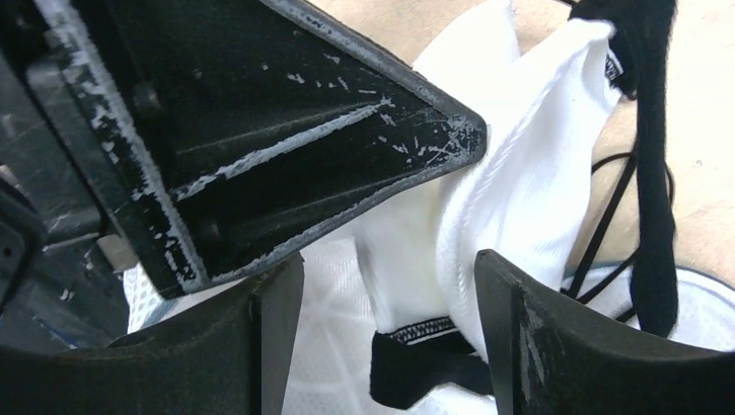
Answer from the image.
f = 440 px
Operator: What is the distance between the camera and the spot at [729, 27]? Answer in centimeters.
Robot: 19.3 centimeters, roughly.
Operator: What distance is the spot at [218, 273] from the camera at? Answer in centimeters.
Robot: Its depth is about 9.4 centimeters.
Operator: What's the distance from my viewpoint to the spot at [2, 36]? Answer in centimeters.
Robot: The camera is 7.1 centimeters from the spot at [2, 36].
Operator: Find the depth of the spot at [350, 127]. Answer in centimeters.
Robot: Roughly 10.0 centimeters from the viewpoint.
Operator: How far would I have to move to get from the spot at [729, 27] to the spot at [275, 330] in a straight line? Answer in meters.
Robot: About 0.236 meters.
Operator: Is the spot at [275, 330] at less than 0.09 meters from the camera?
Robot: no
